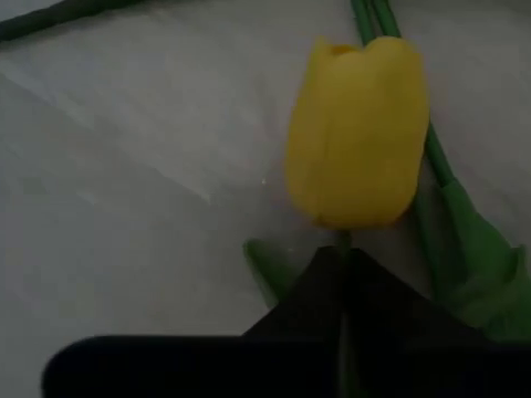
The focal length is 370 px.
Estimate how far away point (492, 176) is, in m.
0.098
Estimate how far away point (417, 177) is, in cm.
9.4
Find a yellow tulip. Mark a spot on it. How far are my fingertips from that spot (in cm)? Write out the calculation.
Where the fingertips would meet: pixel (344, 263), depth ≈ 10.9 cm
Yellow tulip: pixel (358, 123), depth ≈ 8.5 cm
Ahead = object depth - fingertip depth = 8.5 - 10.9 = -2.4 cm
Right of the fingertips ≈ 0.1 cm
Down from the fingertips ≈ -3.7 cm
Total distance = sqrt(ahead^2 + right^2 + down^2) = sqrt((-2.4)^2 + 0.1^2 + (-3.7)^2) = 4.4 cm
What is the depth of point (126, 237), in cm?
11.7
